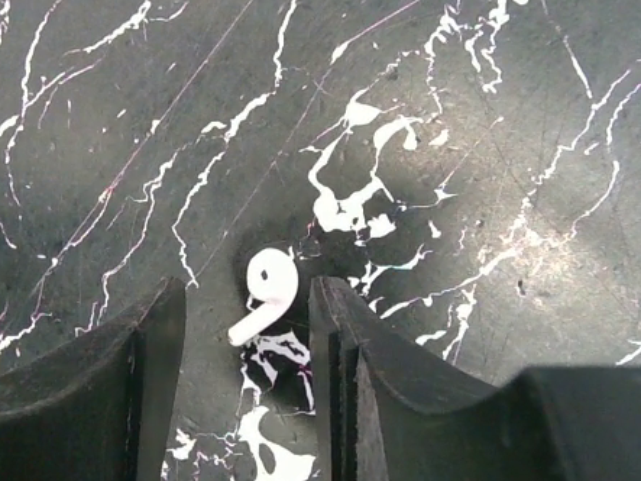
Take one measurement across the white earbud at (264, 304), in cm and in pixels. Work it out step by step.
True size: about 2.7 cm
Opposite edges: (256, 335), (281, 250)
Apparent size = sqrt((281 - 256)^2 + (335 - 250)^2) = 89 px
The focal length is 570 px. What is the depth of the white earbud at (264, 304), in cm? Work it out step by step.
Distance = focal length * true size / apparent size = 570 * 2.7 / 89 = 17.3 cm
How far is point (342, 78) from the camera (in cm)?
17.0
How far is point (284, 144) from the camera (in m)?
0.175
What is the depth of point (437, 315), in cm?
16.7
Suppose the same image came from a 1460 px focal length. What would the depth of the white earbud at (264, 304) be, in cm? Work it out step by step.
Distance = focal length * true size / apparent size = 1460 * 2.7 / 89 = 44.3 cm
